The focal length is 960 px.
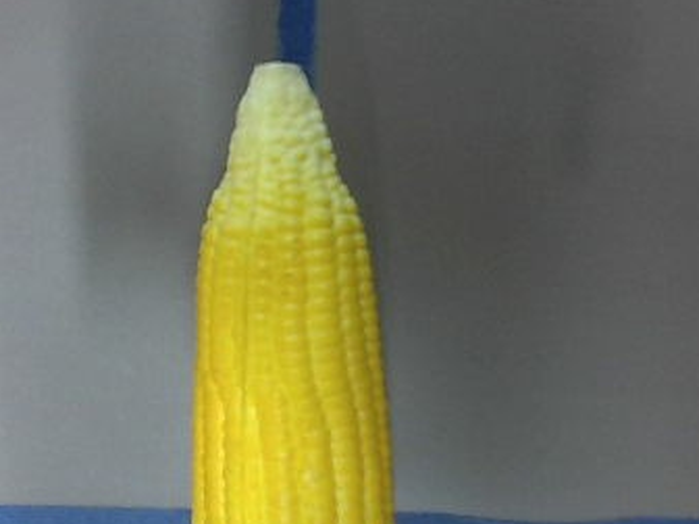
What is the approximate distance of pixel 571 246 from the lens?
0.867 feet

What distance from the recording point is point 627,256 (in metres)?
0.266

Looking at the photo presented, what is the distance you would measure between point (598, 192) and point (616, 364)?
0.049 metres

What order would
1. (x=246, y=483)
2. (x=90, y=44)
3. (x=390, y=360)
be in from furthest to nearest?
1. (x=390, y=360)
2. (x=90, y=44)
3. (x=246, y=483)

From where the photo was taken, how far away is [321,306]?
221mm

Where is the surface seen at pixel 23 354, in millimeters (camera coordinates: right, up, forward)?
(-89, -25, 262)

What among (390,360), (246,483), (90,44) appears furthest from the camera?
(390,360)

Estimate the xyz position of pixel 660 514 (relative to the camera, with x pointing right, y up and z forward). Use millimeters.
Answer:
(90, -73, 282)

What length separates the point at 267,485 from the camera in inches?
8.78

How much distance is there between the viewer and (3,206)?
0.253 meters

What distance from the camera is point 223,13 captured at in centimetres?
24.6

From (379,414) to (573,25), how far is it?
11.2 cm

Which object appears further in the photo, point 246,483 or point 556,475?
point 556,475

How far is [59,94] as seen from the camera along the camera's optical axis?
0.248m

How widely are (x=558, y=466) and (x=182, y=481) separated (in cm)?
10.7

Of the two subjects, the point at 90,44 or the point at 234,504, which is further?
the point at 90,44

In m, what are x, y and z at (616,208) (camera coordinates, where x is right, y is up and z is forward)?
(0.072, 0.014, 0.263)

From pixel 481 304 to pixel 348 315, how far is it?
0.055 m

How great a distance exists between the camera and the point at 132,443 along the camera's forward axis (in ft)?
0.880

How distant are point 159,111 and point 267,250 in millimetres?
56

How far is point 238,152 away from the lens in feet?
0.737

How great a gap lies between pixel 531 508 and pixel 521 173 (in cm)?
9.7

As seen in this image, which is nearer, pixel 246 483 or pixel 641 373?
pixel 246 483
